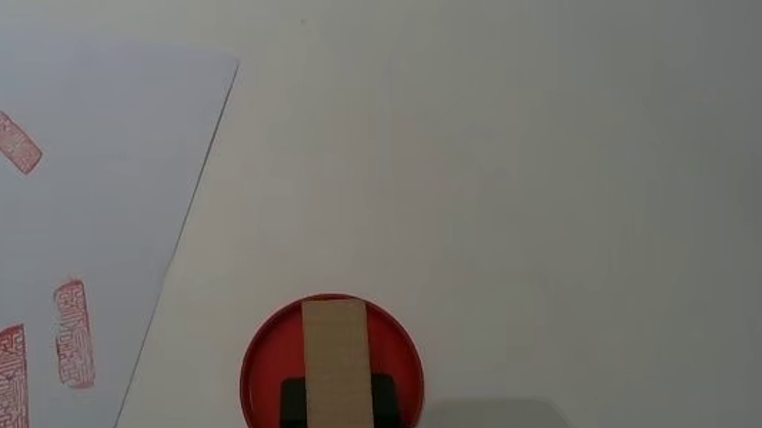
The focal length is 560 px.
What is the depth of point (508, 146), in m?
0.24
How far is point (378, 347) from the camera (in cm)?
20.7
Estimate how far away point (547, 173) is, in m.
0.24
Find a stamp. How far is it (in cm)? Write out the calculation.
Pixel: (337, 384)
Edge pixels: (305, 386), (371, 382)
Apparent size = √((371 - 305)² + (386 - 382)²) = 66 px
Real size ≈ 1.8 cm
Depth = focal length · real size / apparent size = 560 · 1.8 / 66 = 15.3 cm
